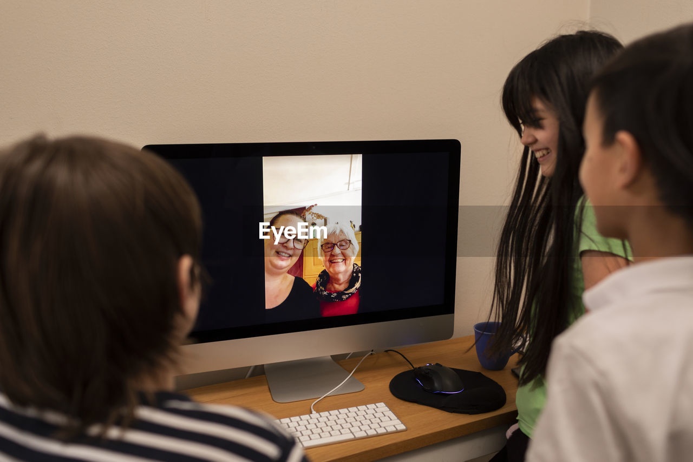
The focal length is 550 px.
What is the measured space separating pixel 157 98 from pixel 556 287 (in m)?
1.01

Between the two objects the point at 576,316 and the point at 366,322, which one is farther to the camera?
the point at 366,322

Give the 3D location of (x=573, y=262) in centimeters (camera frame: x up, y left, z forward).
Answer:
(-6, -46, 113)

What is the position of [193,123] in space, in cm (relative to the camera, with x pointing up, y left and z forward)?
(27, 38, 137)

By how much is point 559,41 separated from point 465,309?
0.95m

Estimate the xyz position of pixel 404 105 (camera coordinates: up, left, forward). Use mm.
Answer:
(366, -170, 1617)

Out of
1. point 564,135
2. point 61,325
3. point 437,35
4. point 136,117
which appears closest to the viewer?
point 61,325

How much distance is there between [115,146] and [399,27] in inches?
46.7

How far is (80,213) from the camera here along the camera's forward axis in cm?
52

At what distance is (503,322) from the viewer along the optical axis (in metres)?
1.38

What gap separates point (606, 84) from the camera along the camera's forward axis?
2.20ft

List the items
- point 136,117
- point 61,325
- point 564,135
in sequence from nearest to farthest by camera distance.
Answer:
point 61,325
point 564,135
point 136,117

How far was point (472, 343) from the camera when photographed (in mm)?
1715

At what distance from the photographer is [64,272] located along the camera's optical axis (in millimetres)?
527

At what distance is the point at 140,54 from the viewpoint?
1.29 metres

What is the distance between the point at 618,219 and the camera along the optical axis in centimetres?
71

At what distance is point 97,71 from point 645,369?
4.04 ft

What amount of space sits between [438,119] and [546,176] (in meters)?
0.51

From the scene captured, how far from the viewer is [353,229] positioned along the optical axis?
1.37 metres

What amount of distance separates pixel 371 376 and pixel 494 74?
100 cm

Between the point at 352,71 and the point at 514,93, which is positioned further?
the point at 352,71

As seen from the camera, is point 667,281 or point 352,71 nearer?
point 667,281

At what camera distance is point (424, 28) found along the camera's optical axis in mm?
1614
